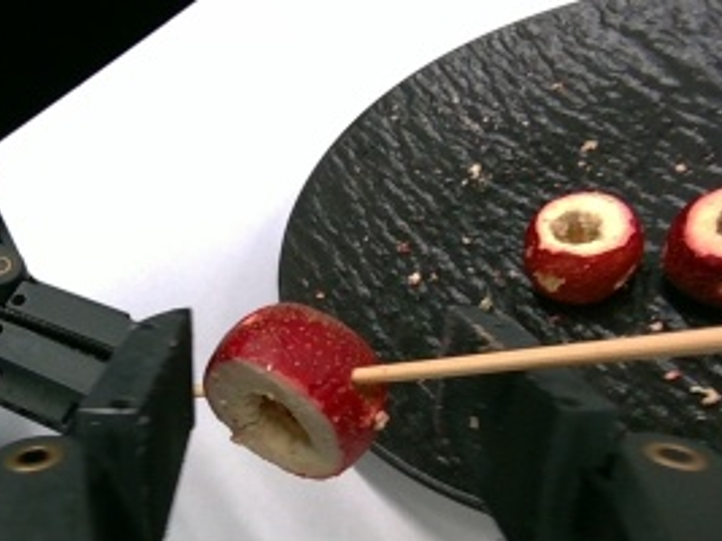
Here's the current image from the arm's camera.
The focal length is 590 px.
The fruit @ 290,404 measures 0.028m across.
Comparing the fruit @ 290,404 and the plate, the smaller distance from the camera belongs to the fruit.
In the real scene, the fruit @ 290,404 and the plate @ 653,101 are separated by 0.189m, point to point.
